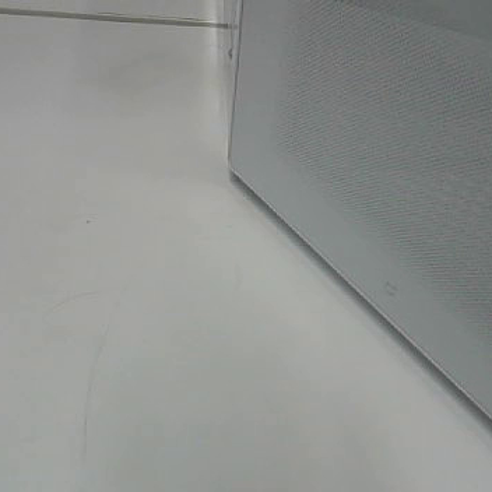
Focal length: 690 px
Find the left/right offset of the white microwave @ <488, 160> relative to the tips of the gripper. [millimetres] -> right by 116 millimetres
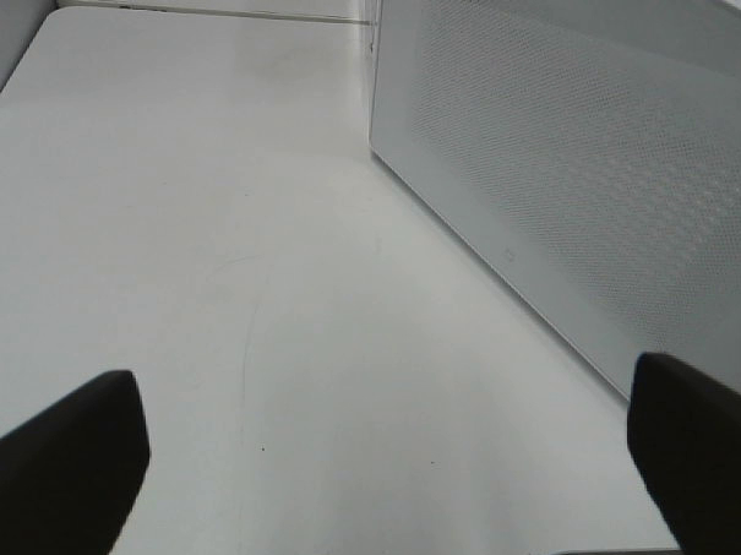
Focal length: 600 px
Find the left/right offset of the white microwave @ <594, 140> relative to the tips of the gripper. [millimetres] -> right by 115 millimetres
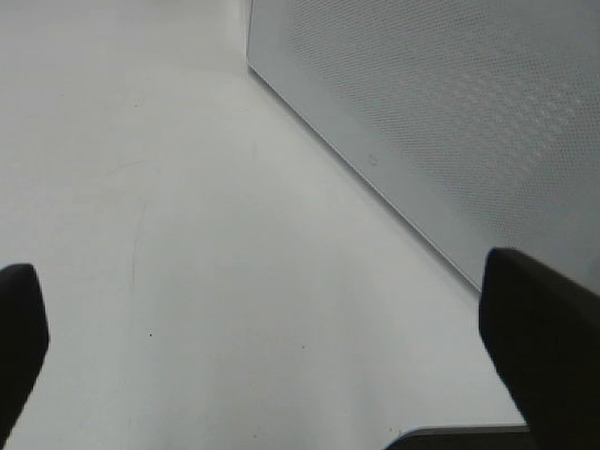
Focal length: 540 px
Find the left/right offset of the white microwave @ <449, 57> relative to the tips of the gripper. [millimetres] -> right by 115 millimetres
